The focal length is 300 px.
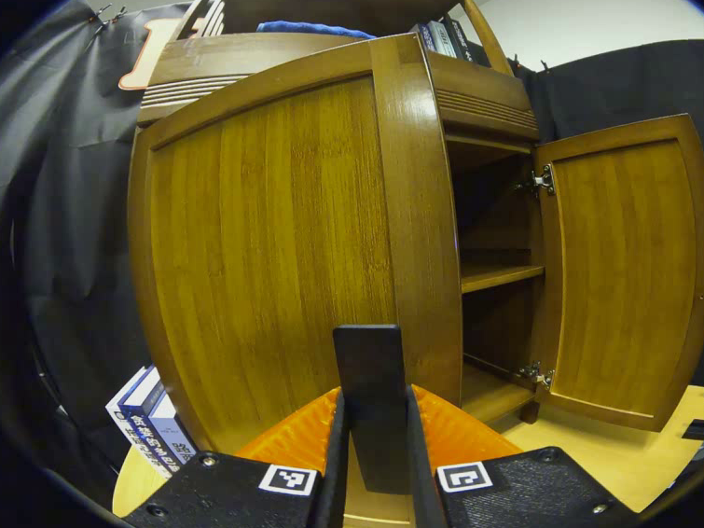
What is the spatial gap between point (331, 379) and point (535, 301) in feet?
1.30

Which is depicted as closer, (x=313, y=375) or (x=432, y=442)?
(x=432, y=442)

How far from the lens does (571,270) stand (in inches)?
13.46

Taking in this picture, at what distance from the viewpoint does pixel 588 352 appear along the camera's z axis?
319 millimetres

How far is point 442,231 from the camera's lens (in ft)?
0.49

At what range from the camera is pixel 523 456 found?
59 mm

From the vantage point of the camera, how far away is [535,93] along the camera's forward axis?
2.873ft

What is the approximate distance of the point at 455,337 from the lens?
0.492ft

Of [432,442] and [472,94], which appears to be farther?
[472,94]

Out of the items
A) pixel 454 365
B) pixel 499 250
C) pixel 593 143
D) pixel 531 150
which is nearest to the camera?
pixel 454 365

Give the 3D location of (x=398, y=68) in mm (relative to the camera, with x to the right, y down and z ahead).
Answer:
(25, -129, 137)

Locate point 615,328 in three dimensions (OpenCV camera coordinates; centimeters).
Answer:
(35.3, 10.5, 27.6)

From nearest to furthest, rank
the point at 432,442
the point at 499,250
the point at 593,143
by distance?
the point at 432,442 → the point at 593,143 → the point at 499,250

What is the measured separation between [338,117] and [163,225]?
0.529 feet

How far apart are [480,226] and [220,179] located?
1.580 ft

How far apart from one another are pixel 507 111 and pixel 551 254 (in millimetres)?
248

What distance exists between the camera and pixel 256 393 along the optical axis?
19.7cm

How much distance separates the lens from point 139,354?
519 mm

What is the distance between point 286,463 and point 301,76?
21.8 cm

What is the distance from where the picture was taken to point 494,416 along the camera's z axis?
398 mm

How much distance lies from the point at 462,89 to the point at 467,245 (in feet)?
1.17

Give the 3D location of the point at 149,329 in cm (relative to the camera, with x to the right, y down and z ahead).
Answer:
(-18.8, 7.0, 22.3)

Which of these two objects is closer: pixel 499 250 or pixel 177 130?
pixel 177 130
